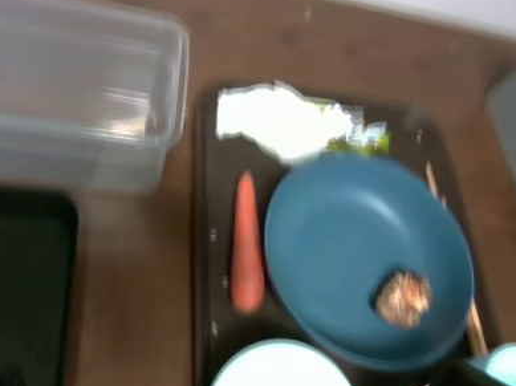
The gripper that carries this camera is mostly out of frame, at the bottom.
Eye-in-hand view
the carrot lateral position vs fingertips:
0.013m to the right
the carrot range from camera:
0.364m
